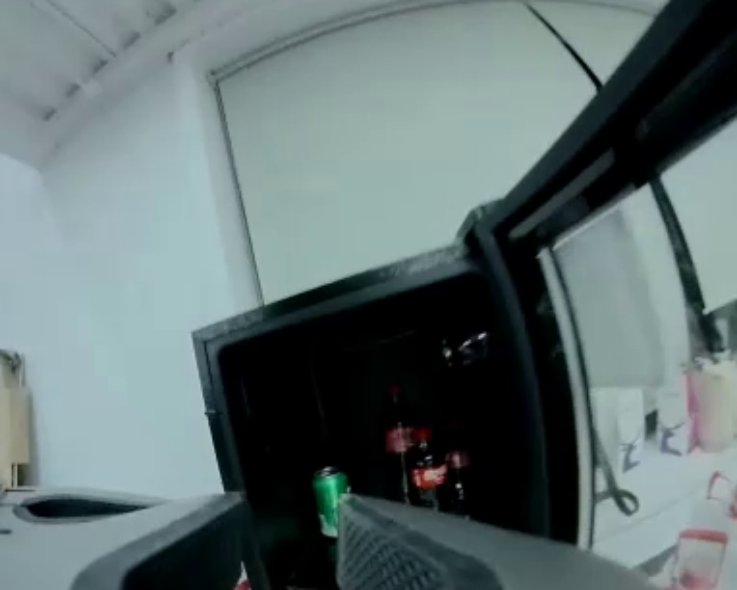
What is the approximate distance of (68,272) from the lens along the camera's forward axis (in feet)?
3.043

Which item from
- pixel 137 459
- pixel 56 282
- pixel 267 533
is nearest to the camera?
pixel 267 533

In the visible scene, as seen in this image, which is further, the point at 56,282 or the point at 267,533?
the point at 56,282

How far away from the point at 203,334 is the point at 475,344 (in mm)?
329

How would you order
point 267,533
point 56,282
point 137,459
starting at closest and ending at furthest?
1. point 267,533
2. point 137,459
3. point 56,282

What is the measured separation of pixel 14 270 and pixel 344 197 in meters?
2.024

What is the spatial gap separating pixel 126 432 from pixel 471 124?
6.073 ft

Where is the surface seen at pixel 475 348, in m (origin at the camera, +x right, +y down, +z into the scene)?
(0.122, 0.056, 0.331)

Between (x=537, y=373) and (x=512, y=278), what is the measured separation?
0.268ft

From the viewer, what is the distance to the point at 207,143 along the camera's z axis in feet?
3.297

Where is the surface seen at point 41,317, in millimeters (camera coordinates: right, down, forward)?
(-1616, 40, 884)

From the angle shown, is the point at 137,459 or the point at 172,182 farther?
the point at 172,182

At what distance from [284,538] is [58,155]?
7.715 feet

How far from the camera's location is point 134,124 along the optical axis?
109.3cm

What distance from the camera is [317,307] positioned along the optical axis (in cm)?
32.0

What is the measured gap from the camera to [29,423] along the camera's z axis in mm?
742

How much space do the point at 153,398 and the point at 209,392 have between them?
0.757 metres

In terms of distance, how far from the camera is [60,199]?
1039 millimetres

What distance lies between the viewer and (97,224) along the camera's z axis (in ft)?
3.188

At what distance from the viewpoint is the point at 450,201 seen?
3.654 ft

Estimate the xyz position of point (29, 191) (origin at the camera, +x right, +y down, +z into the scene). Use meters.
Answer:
(-2.145, -0.841, 1.100)

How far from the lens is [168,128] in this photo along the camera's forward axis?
41.64 inches
